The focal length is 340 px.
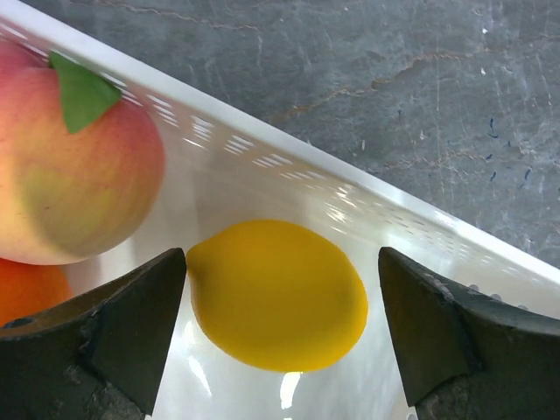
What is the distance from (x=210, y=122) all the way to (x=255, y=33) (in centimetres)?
9.1

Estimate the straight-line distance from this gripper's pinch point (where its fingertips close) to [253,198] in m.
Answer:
0.050

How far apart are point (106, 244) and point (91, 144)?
0.039 metres

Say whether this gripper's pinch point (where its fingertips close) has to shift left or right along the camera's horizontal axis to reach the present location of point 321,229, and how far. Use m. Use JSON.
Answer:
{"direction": "right", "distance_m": 0.024}

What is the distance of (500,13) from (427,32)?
0.053 metres

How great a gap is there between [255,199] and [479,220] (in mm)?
150

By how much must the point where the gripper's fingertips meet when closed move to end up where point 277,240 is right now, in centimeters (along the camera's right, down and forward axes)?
(-0.1, -0.6, 0.2)

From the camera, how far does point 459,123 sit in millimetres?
213

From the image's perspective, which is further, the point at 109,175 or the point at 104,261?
the point at 104,261

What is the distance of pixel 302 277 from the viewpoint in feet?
0.472

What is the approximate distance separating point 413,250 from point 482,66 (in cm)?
12.3

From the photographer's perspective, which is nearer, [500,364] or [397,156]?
[500,364]

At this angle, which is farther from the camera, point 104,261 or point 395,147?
point 395,147

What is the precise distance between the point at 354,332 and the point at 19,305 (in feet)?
0.427

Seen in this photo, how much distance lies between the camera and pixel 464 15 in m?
0.204

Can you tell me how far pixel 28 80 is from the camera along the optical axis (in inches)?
3.87

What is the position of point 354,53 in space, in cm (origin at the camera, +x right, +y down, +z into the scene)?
(3.9, -8.8, 19.2)

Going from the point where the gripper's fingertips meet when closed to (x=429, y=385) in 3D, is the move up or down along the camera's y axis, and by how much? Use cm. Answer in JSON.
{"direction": "down", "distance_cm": 3.1}

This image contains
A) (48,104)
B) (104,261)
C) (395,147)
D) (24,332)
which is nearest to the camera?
(24,332)

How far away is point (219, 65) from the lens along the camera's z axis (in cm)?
17.7

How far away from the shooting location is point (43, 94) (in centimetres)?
9.8

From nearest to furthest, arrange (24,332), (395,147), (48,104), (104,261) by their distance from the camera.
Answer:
(24,332), (48,104), (104,261), (395,147)

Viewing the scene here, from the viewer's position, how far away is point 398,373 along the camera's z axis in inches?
8.90

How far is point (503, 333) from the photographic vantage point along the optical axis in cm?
6.3

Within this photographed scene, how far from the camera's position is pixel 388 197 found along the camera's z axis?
11.9 cm

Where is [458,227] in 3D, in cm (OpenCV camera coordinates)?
(6.4, 0.7, 12.7)

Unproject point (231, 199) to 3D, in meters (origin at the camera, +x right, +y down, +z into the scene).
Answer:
(-0.029, -0.005, 0.187)
